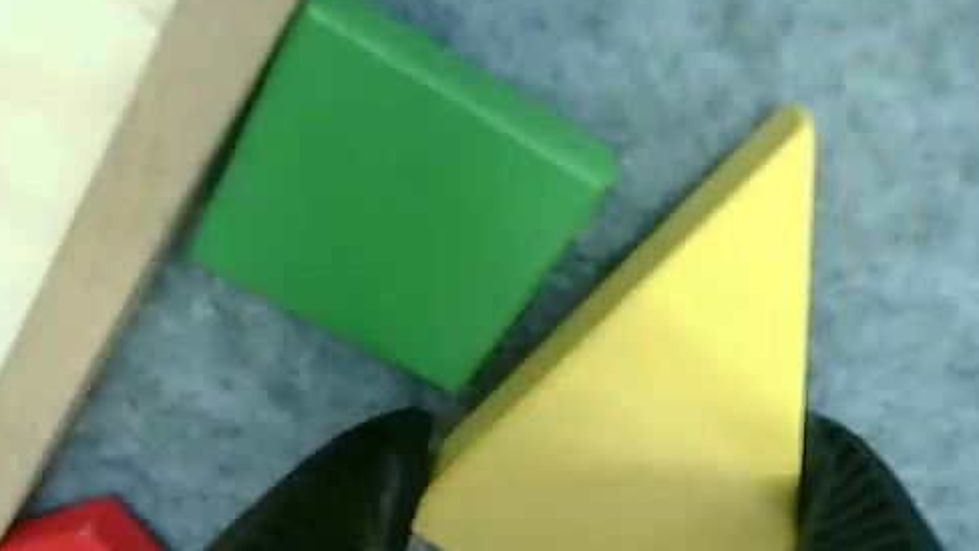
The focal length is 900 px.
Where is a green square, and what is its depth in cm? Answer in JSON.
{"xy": [395, 192], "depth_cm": 9.3}
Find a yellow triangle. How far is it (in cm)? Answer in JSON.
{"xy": [658, 405], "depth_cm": 9.9}
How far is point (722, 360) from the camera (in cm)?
9.5
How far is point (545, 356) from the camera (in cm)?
10.3
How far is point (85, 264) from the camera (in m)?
0.101
